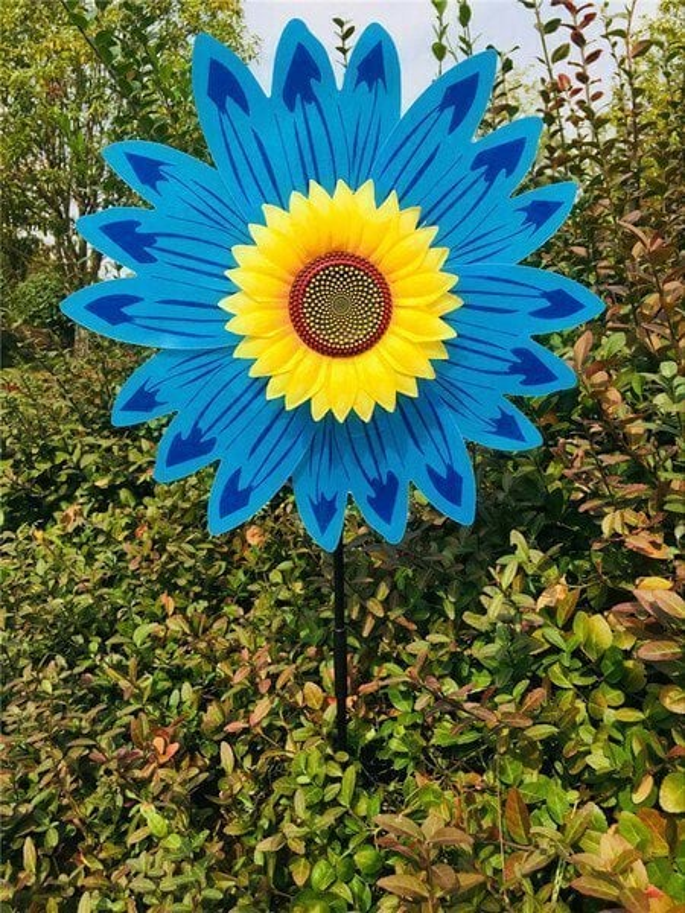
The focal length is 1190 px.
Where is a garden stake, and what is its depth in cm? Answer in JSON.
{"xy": [337, 288], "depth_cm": 80.7}
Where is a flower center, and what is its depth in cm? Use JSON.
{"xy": [340, 305], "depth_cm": 80.8}
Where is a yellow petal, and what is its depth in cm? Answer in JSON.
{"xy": [376, 378], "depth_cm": 81.4}
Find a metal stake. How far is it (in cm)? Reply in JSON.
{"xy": [340, 645], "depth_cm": 90.7}
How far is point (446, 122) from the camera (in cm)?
82.4
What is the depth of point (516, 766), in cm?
85.9
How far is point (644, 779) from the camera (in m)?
0.801
